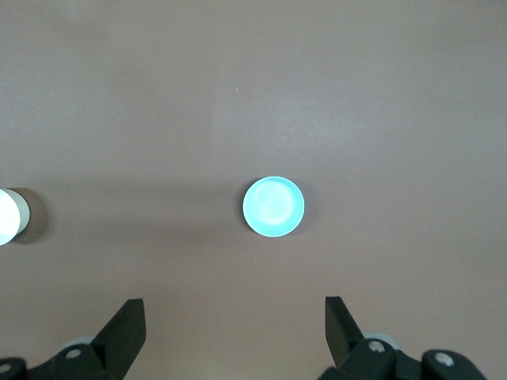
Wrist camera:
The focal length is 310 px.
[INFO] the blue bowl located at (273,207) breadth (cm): 12
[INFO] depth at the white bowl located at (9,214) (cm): 58
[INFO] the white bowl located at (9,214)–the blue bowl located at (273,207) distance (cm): 51
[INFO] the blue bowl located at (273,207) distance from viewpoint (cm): 62
